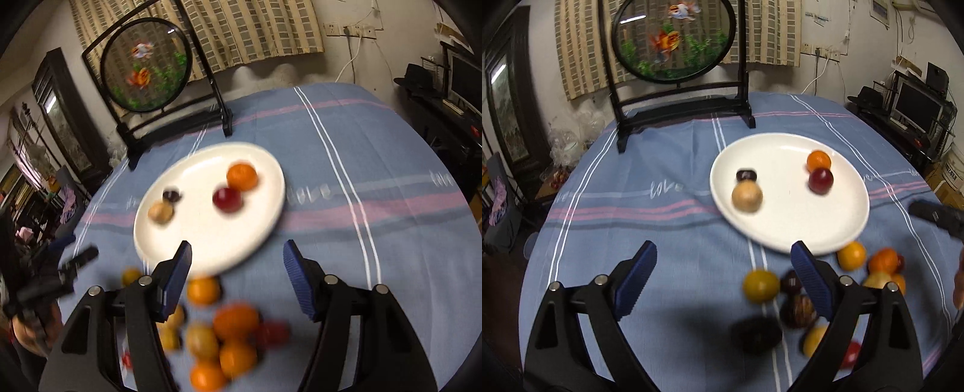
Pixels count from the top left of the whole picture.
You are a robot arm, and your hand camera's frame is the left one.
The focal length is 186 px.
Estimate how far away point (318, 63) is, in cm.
78.4
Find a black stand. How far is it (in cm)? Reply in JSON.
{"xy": [146, 65], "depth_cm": 36.4}
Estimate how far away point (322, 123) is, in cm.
34.4
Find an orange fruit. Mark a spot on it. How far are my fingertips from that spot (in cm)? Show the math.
Where the fingertips would meet: pixel (240, 247), depth ≈ 12.9 cm
Orange fruit: pixel (242, 176), depth ≈ 26.6 cm
Forward = object depth − fingertip depth = 26.6 − 12.9 = 13.7 cm
Right of the fingertips ≈ 0.4 cm
Down from the fingertips ≈ -6.5 cm
Distance = √(forward² + right² + down²) = √(13.7² + 0.4² + (-6.5)²) = 15.2 cm
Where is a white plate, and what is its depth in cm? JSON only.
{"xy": [211, 238], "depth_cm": 25.1}
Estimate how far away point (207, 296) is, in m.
0.174
